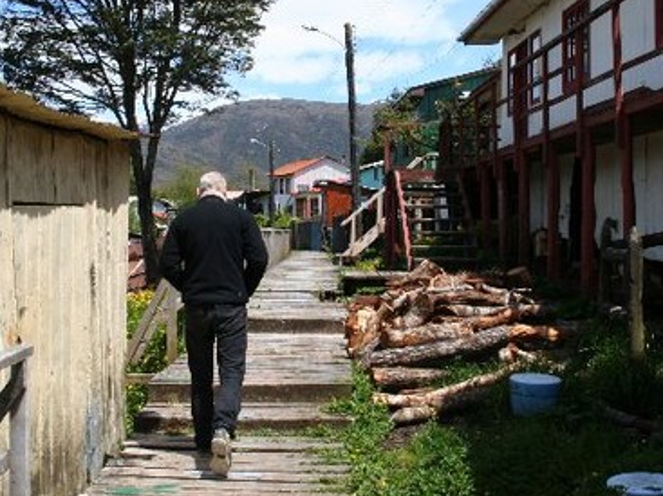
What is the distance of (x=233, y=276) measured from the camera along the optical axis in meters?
6.17

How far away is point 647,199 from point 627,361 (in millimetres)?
4743

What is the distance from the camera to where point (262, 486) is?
5835 mm

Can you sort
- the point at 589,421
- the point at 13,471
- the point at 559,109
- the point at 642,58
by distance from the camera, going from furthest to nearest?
the point at 559,109 → the point at 642,58 → the point at 589,421 → the point at 13,471

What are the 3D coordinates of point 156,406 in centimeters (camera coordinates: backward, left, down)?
(-776, 153, 139)

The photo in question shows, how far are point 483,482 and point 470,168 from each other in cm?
1233

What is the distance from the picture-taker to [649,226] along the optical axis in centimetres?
1171

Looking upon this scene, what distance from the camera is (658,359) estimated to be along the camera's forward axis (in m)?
7.92

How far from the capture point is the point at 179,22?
84.0 ft

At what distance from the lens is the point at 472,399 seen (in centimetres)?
784

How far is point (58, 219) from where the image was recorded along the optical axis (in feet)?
17.9

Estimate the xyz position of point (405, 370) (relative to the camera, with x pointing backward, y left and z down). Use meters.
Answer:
(-8.74, -0.73, 1.20)

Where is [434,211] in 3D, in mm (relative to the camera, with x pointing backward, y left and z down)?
(-18256, -2119, -748)

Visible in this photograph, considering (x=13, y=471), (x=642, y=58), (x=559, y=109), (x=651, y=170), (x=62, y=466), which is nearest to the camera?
(x=13, y=471)

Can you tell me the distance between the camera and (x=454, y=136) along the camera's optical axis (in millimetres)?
19692

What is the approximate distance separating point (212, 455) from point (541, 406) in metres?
2.78

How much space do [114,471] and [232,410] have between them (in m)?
0.91

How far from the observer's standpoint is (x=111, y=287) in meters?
6.54

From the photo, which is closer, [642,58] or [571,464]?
[571,464]

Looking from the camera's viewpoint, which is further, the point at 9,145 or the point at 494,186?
the point at 494,186

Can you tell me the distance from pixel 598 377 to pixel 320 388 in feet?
7.82

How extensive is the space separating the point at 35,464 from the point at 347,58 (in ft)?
75.1

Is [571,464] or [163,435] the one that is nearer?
[571,464]
